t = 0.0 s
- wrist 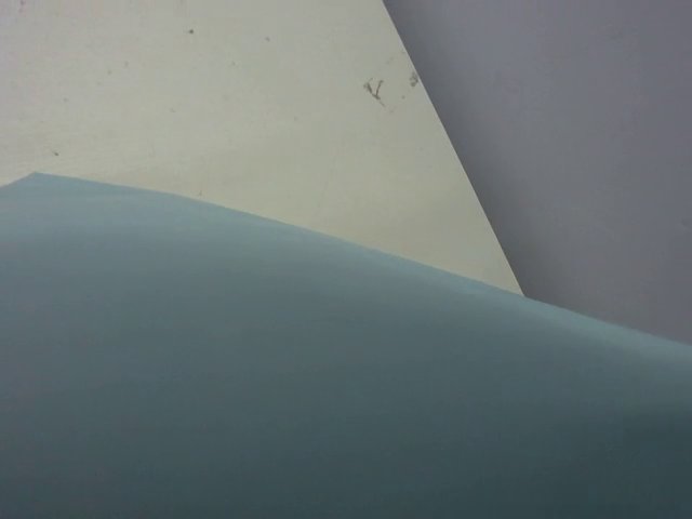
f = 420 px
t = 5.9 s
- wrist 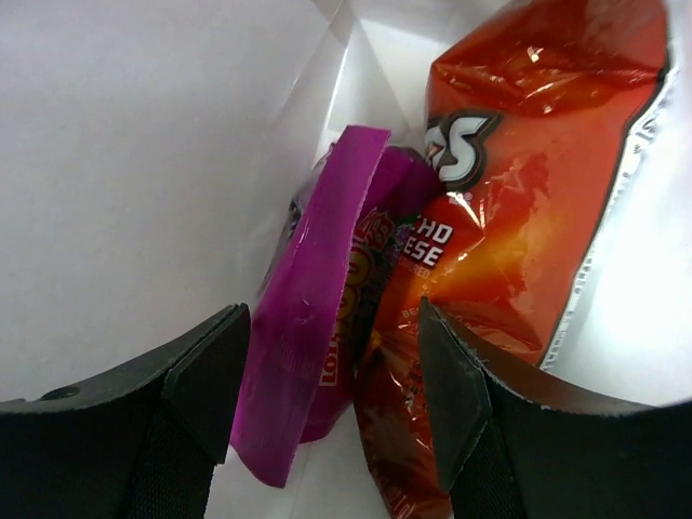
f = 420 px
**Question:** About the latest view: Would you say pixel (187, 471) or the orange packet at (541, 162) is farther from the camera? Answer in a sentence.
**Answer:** From the camera's viewpoint, the farther of pixel (187, 471) and the orange packet at (541, 162) is the orange packet at (541, 162).

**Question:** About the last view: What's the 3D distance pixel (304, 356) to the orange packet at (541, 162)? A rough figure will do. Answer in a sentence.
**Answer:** A string stretched from pixel (304, 356) to the orange packet at (541, 162) would measure 10 centimeters.

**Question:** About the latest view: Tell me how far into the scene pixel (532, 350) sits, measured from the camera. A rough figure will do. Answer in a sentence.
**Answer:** The camera sees pixel (532, 350) at a depth of 15 centimeters.

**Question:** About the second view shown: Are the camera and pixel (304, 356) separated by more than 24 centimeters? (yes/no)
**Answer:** No.

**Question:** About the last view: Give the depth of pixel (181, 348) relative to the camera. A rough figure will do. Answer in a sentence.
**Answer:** Measured from the camera, pixel (181, 348) is 10 centimeters away.

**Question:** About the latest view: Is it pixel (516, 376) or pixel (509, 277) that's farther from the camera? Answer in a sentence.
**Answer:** Between pixel (516, 376) and pixel (509, 277), the one lying at greater depth is pixel (509, 277).

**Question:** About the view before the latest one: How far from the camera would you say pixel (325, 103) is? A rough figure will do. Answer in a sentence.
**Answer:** Pixel (325, 103) sits 42 centimeters from the camera.

